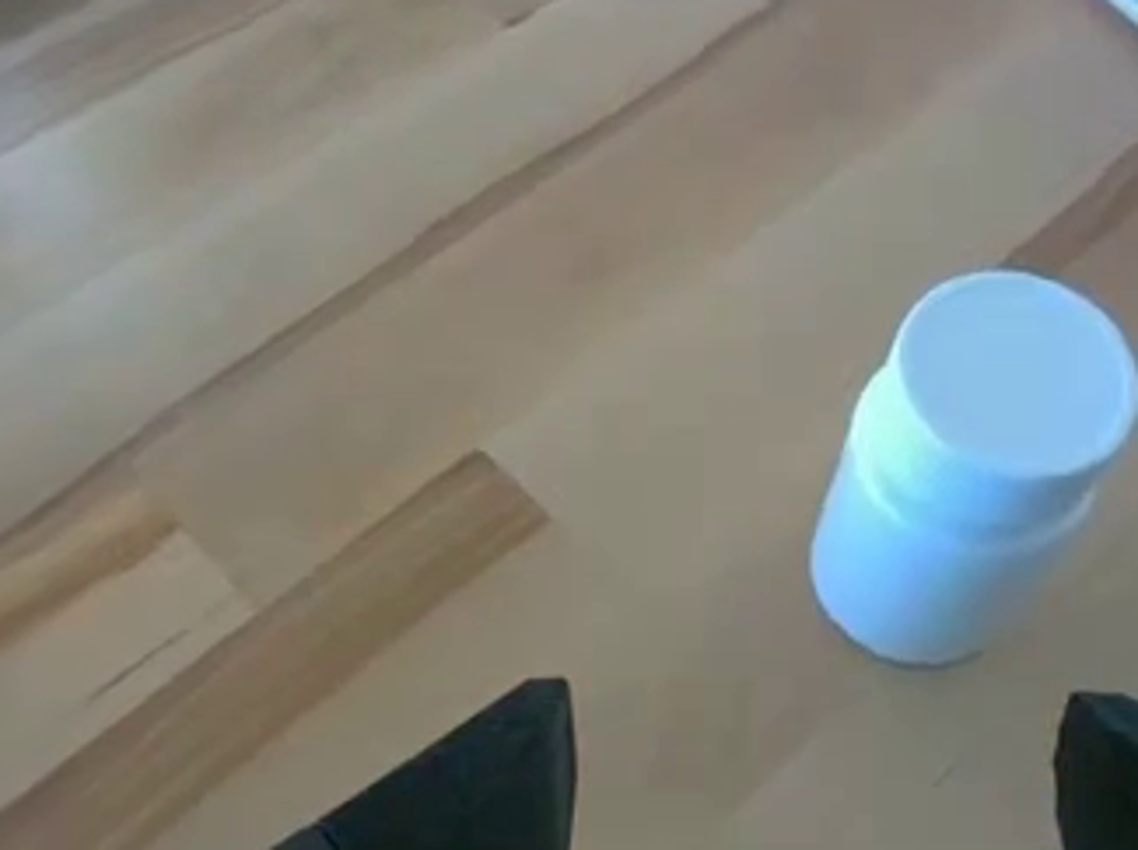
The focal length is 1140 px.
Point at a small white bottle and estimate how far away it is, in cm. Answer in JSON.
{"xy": [996, 414], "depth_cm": 15.6}
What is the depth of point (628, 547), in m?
0.22
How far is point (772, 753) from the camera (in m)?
0.21
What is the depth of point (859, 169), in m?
0.27
